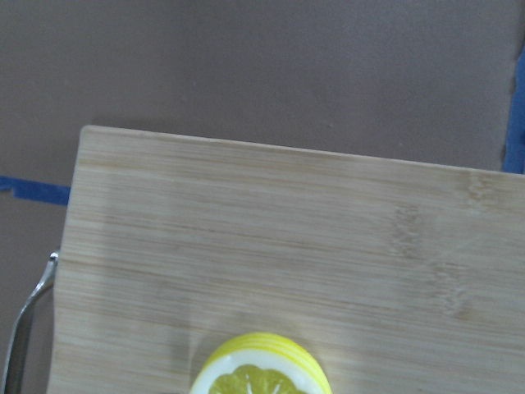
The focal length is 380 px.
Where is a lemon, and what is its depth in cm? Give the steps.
Pixel: (257, 363)
Edge pixels: (205, 363), (317, 363)
Size in the image = 317 - 205 = 112 px
Actual size: about 4.9 cm
Depth = focal length * actual size / size in the image = 380 * 4.9 / 112 = 16.6 cm
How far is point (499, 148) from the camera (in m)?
0.183
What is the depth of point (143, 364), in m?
0.177
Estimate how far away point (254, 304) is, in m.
0.174
